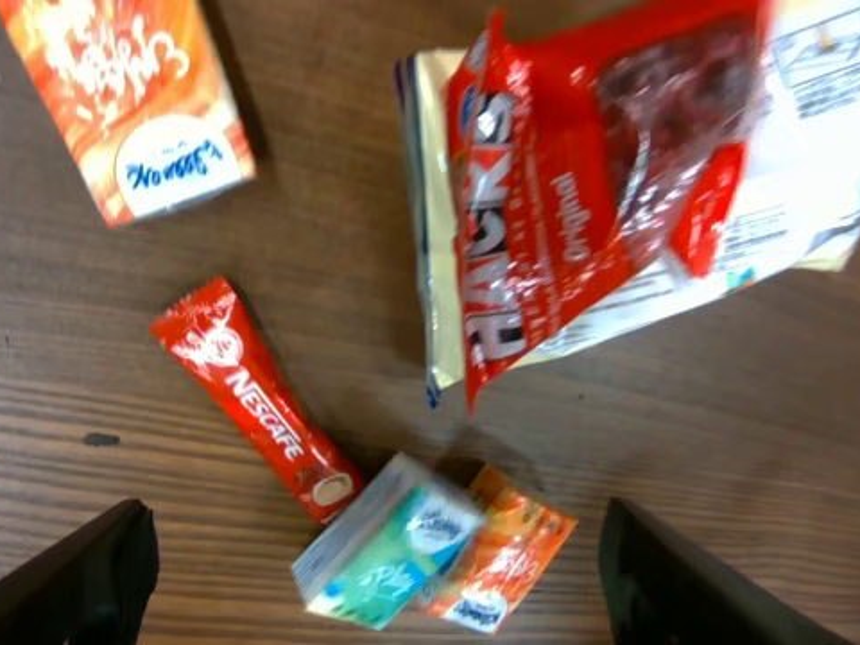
Need to move the gripper toward the orange box at pixel [120, 60] — which way sideways should it go?
left
Take the red bar-shaped wrapper at pixel [205, 332] as the reference point: in the frame, is the orange box at pixel [120, 60] up or down from it?
up
Are the robot's fingers to the right of the red bar-shaped wrapper at pixel [205, 332]?
yes
